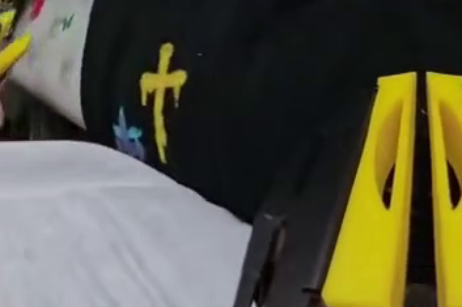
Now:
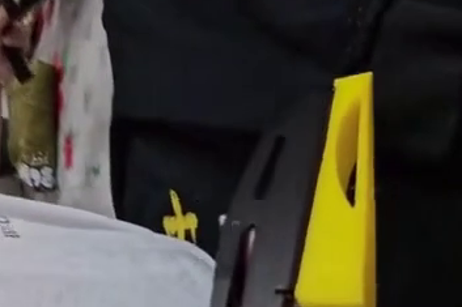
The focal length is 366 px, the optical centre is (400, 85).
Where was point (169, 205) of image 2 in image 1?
[154, 60]
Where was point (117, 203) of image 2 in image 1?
[86, 55]
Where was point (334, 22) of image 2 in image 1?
out of view
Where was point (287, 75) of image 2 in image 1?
out of view
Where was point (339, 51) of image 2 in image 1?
out of view
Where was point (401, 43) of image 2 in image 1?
out of view
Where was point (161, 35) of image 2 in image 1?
out of view
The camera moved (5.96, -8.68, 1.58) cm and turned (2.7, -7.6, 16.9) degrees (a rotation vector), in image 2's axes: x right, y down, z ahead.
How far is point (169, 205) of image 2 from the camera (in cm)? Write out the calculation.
Match in image 1: (154, 60)
Lens distortion: too large to triangulate
Depth by eye ≈ 38.7 cm
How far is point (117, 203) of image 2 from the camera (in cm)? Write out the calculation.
Match in image 1: (86, 55)
Lens distortion: too large to triangulate
Depth by eye ≈ 45.4 cm
